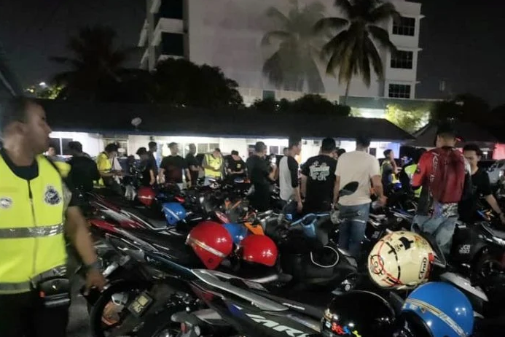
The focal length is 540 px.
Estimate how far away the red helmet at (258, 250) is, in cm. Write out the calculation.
Opposite edges: (239, 250), (278, 250)
True span ≈ 33.0 cm
Apparent span = 278 − 239 = 39 px
Distance = focal length × true span ÷ apparent span = 540 × 33.0 ÷ 39 = 456.9 cm
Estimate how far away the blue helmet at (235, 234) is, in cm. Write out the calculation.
Opposite edges: (226, 223), (238, 244)
True span ≈ 28.0 cm
Apparent span = √((238 − 226)² + (244 − 223)²) = 24 px
Distance = focal length × true span ÷ apparent span = 540 × 28.0 ÷ 24 = 630.0 cm
